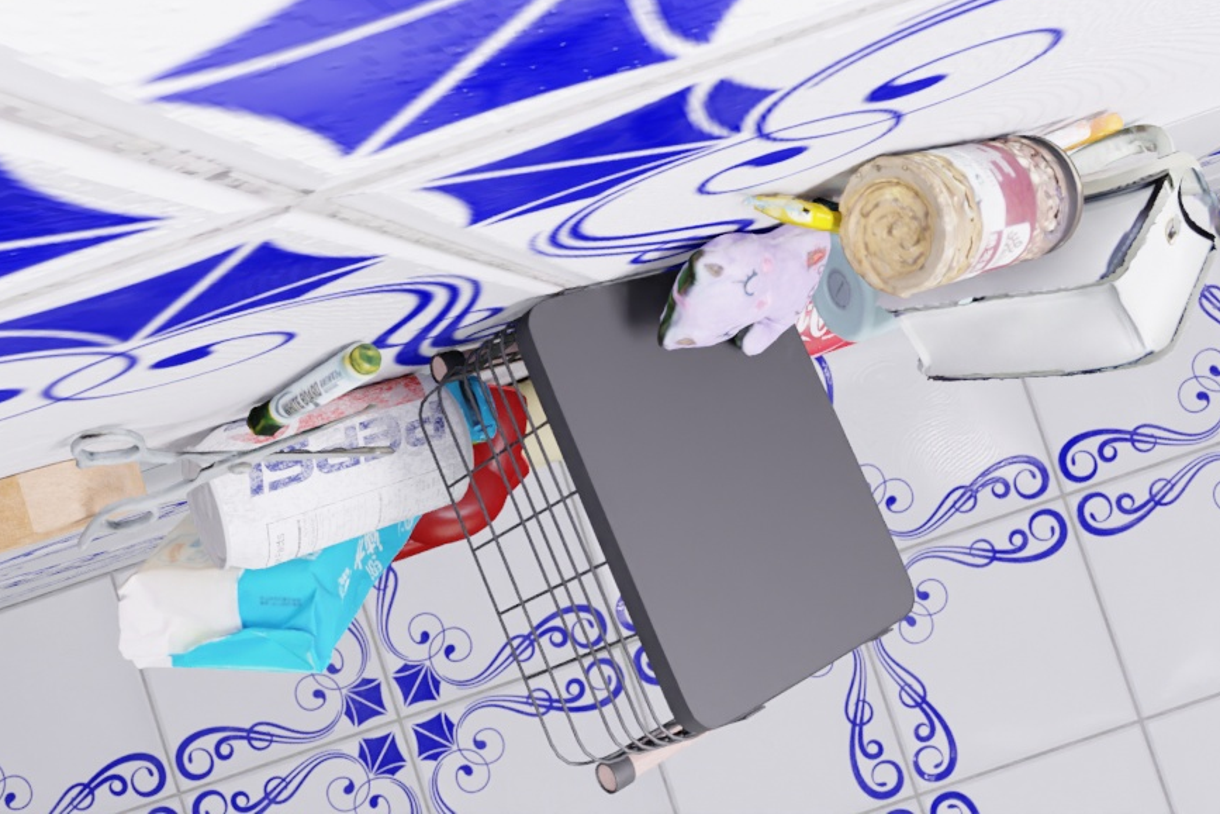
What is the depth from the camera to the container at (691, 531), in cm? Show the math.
Opposite edges: (529, 306), (761, 711)
Real size across the line of sight ≈ 23.8 cm
Size in the image = sqrt((761 - 529)^2 + (711 - 306)^2) = 467 px
Focal length ≈ 1290 px
Depth = focal length * real size / size in the image = 1290 * 23.8 / 467 = 65.7 cm
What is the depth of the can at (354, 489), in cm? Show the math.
Opposite edges: (192, 519), (468, 426)
Real size across the line of sight ≈ 15.9 cm
Size in the image = sqrt((468 - 192)^2 + (519 - 426)^2) = 291 px
Depth = focal length * real size / size in the image = 1290 * 15.9 / 291 = 70.5 cm
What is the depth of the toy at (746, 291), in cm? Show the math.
Opposite edges: (660, 344), (833, 238)
Real size across the line of sight ≈ 9.6 cm
Size in the image = sqrt((833 - 660)^2 + (344 - 238)^2) = 203 px
Depth = focal length * real size / size in the image = 1290 * 9.6 / 203 = 61.0 cm
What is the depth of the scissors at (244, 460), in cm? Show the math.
Opposite edges: (78, 546), (393, 450)
Real size across the line of sight ≈ 15.1 cm
Size in the image = sqrt((393 - 78)^2 + (546 - 450)^2) = 329 px
Depth = focal length * real size / size in the image = 1290 * 15.1 / 329 = 59.2 cm
